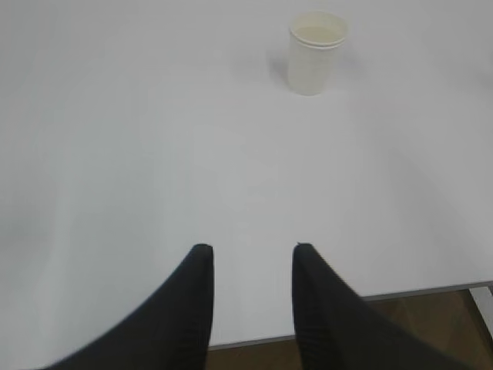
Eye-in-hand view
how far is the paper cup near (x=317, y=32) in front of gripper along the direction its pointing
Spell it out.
sixteen inches
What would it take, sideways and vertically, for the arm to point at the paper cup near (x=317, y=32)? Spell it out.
right three inches, up three inches
